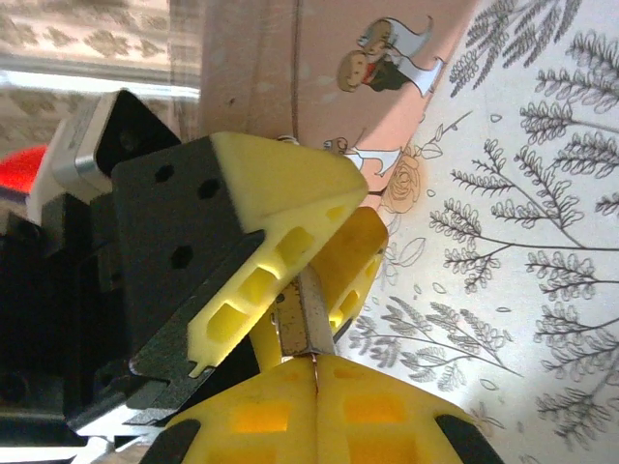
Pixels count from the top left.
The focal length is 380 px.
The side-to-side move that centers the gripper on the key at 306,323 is 3 millimeters to the left.
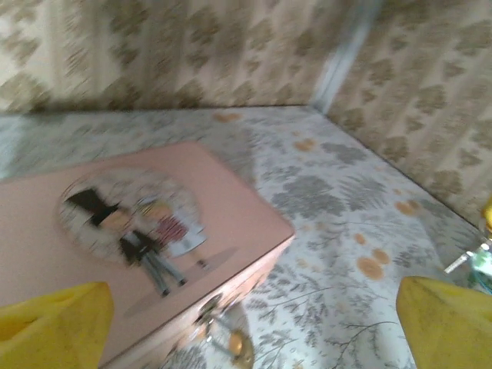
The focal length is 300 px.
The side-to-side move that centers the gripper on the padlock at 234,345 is 14 millimeters to the left.
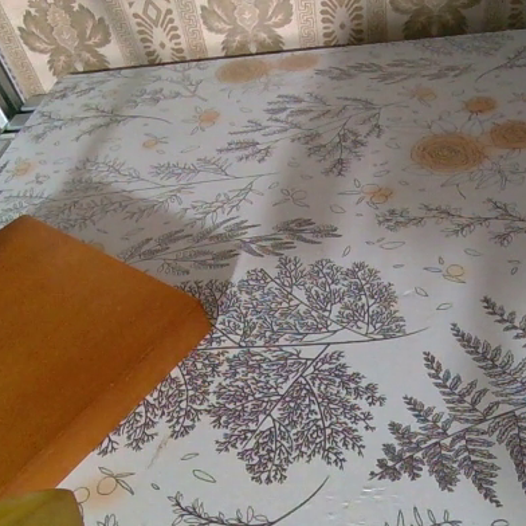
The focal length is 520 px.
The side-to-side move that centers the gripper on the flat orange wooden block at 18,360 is 119 millimeters to the left.
